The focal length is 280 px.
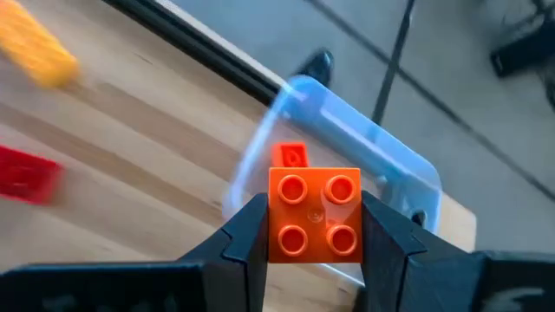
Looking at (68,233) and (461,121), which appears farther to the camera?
(461,121)

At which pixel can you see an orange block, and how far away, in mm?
(314, 215), 91 mm

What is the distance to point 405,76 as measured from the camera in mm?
1781

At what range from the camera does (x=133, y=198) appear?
23.9cm

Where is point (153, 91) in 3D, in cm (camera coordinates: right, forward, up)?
(-12.4, 26.8, 6.3)

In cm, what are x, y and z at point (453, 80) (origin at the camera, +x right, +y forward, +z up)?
(124.0, 202.7, 55.9)

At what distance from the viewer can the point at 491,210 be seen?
1.84 m

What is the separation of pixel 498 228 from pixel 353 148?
2.06 meters

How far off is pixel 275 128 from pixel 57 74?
0.20 metres

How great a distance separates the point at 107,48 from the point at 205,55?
8.9cm

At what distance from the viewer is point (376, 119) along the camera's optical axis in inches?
61.85

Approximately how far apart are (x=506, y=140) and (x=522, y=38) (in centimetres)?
88.6

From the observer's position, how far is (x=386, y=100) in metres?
1.64

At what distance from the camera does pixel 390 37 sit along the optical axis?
5.997ft

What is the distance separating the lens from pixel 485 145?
2.00 m

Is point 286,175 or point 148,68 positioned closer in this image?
point 286,175

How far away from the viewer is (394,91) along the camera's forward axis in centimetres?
169.0

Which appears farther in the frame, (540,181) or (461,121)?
(540,181)
